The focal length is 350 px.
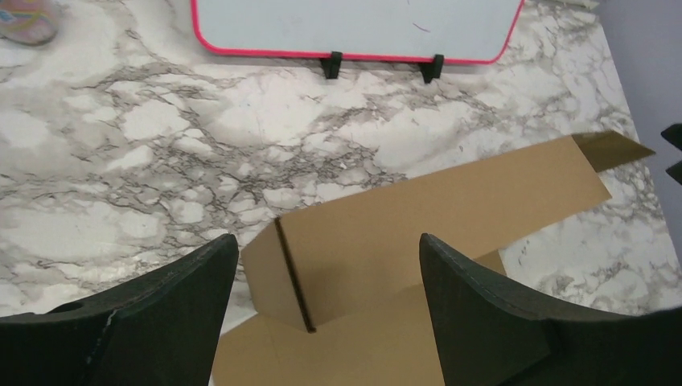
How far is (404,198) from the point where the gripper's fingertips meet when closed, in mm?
76

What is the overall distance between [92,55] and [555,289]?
24.85 inches

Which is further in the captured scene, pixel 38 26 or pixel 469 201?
pixel 38 26

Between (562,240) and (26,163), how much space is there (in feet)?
2.14

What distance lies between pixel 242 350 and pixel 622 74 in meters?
0.88

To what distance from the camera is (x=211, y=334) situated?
0.12 m

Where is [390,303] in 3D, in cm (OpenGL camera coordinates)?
(5.2, -12.0, -39.3)

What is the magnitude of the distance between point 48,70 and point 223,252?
32.0cm

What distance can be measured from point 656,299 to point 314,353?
607mm

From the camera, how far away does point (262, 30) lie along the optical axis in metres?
0.36

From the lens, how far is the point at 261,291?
27.4 cm

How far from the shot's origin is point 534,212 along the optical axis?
0.771 ft

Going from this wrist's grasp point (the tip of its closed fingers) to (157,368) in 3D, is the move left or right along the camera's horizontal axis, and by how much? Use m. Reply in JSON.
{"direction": "left", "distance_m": 0.038}

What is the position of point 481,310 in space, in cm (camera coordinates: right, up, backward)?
(3.3, -2.8, -8.4)

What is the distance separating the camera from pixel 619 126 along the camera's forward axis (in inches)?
25.95

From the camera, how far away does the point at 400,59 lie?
1.458 ft

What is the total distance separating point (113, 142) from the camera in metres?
0.32

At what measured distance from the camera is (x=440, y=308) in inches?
4.64

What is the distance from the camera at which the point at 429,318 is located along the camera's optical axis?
0.41 m

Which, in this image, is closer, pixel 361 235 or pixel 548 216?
pixel 361 235

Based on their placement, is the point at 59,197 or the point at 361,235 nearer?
the point at 361,235

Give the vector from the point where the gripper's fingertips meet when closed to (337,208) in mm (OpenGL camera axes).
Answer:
(3, 12, -43)

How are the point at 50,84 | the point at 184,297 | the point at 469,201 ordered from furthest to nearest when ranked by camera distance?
the point at 50,84, the point at 469,201, the point at 184,297

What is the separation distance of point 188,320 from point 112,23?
370mm

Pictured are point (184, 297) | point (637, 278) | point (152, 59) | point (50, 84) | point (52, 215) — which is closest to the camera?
point (184, 297)

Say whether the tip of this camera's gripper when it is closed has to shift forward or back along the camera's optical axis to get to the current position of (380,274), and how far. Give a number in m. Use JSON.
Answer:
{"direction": "forward", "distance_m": 0.038}

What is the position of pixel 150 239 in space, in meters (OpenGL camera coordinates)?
(-0.176, -0.038, -0.315)
